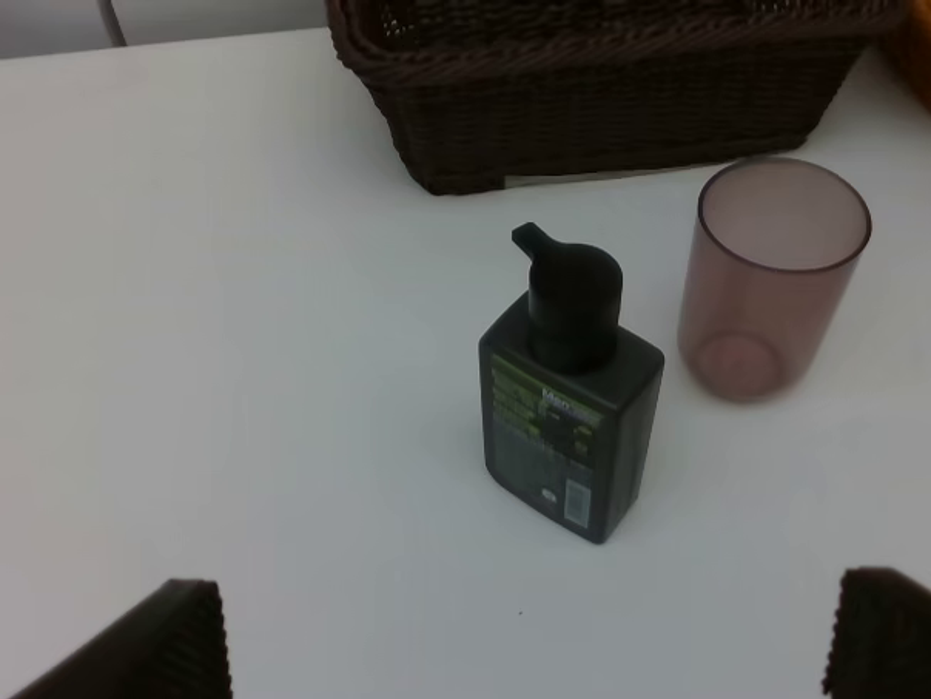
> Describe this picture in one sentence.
A dark pump bottle and a translucent pinkish cup stand on a white surface in front of a dark brown woven basket, with dark gripper fingers at the bottom corners.
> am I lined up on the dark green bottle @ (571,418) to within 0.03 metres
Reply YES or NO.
NO
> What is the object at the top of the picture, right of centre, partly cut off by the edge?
It is a dark brown woven basket.
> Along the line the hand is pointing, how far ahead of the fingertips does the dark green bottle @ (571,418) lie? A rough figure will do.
Roughly 0.20 metres ahead of the tips.
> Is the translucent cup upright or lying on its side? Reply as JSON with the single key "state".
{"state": "upright"}
